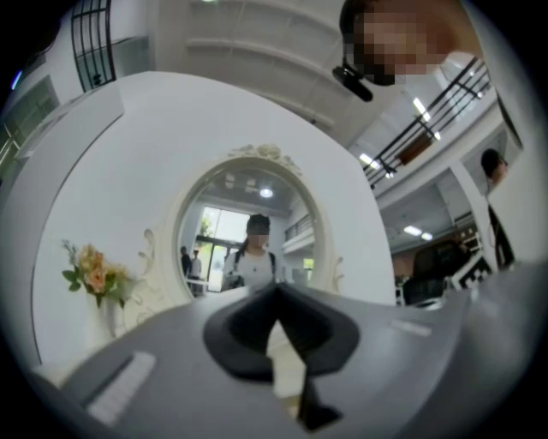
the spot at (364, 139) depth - 3765 millimeters
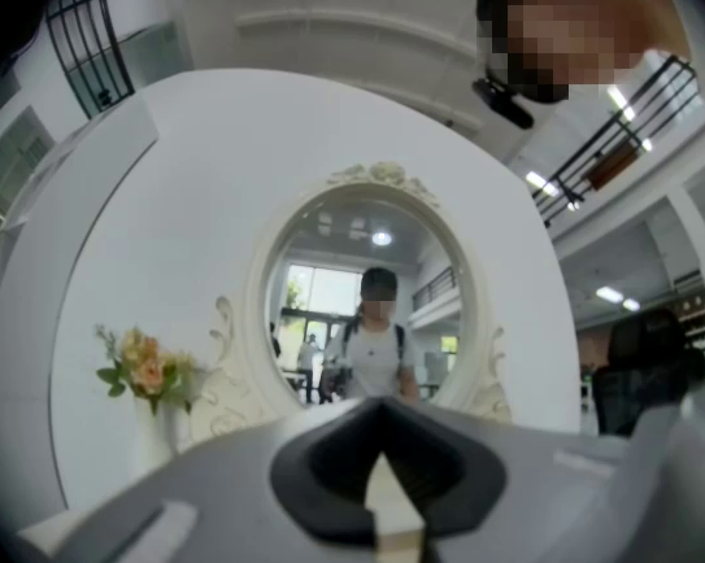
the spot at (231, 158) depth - 527 millimeters
